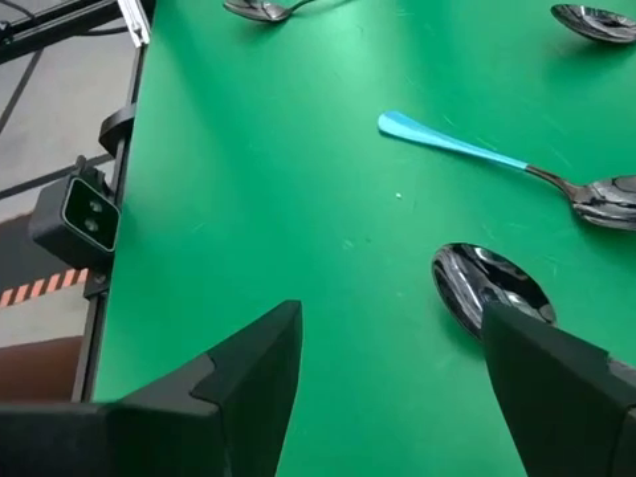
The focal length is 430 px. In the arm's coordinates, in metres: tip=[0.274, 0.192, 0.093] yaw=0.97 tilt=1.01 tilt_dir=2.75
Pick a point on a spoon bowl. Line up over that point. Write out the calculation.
Spoon bowl: pixel (490, 284)
Where the gripper would land: (451, 408)
Error right in the image ≈ 0.027 m
Error up in the image ≈ 0.045 m
Image right, in the arm's axes = (cos(yaw), sin(yaw)) = (cos(0.97), sin(0.97)) = (0.565, 0.825)
Image up, in the arm's axes = (-sin(yaw), cos(yaw)) = (-0.825, 0.565)
Move = error right * image right + error up * image up = 0.027 * (0.565, 0.825) + 0.045 * (-0.825, 0.565) = (-0.022, 0.048) m
New position = tip + move = (0.274, 0.192) + (-0.022, 0.048) = (0.252, 0.240) m
Length of the move = sqrt((-0.022)^2 + 0.048^2) = 0.053 m
Already lined up (within 0.02 m)? 0.053 >= 0.02, so no
